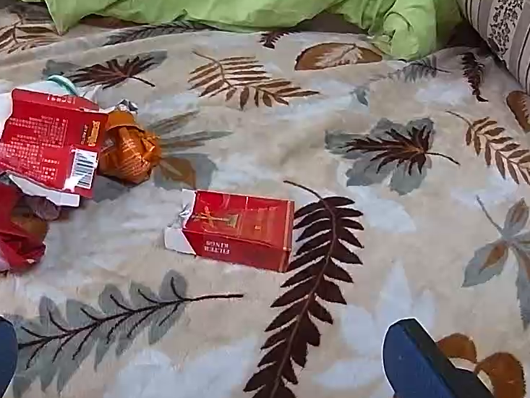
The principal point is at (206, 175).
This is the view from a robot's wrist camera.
**Question:** where is the orange wrapper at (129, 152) relative to the camera? answer as x, y, z in m, using x right, y up, z forward.
**Answer:** [-0.057, 0.031, 0.357]

**Question:** Give the position of the torn red packet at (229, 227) in the camera frame (x right, y up, z forward), in m.
**Answer:** [0.021, -0.026, 0.311]

